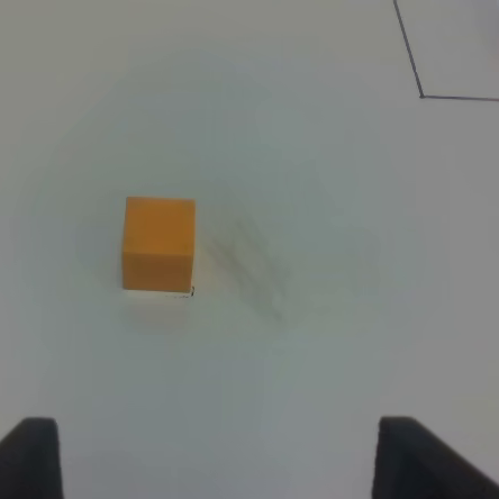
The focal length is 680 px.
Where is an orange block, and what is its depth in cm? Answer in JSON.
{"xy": [159, 236], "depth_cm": 29.3}
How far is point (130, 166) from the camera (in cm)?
36.2
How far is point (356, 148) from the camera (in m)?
0.38
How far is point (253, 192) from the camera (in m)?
0.36
